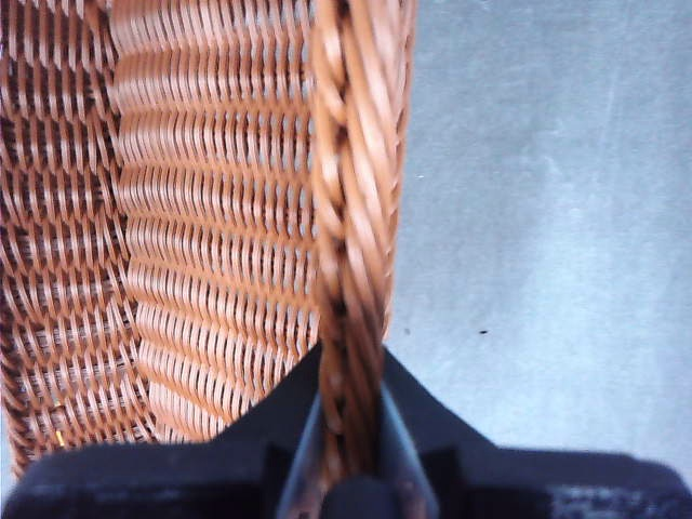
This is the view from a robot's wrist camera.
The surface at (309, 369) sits 10.9 centimetres from the camera.
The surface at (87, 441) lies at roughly 24.5 centimetres from the camera.
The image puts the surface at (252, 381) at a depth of 20.3 centimetres.
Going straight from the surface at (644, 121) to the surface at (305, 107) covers 27.3 centimetres.
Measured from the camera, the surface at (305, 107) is 17.3 centimetres away.
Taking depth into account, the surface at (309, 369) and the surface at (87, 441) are 19.6 centimetres apart.
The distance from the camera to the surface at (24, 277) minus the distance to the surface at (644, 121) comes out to -10.0 centimetres.
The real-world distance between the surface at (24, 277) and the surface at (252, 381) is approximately 12.7 centimetres.
